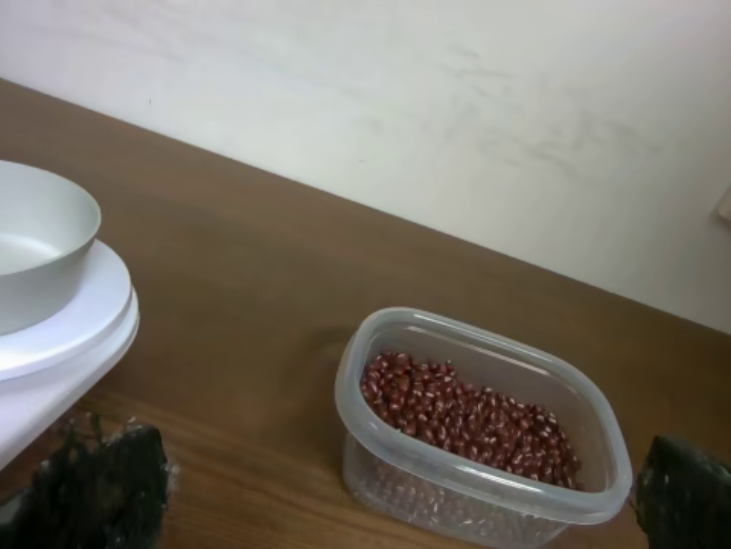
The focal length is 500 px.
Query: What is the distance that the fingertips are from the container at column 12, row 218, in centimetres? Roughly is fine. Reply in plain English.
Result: Right now, the container at column 12, row 218 is 32 centimetres from the gripper tips.
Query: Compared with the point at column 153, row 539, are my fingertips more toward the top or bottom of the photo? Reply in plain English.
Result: The fingertips are nearer the top of the photo than the point at column 153, row 539.
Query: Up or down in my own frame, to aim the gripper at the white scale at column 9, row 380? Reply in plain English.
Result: For pointing at the white scale at column 9, row 380, the required vertical shift in the gripper frame is down.
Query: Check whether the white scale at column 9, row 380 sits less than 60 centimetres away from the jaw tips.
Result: Yes.
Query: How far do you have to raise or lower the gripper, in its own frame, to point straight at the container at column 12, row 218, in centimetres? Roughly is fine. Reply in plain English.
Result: The up/down move of the end effector in its own frame that lines it up with the container at column 12, row 218 is 2 centimetres down.
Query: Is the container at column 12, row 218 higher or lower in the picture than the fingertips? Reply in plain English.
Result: The container at column 12, row 218 is higher in the picture.
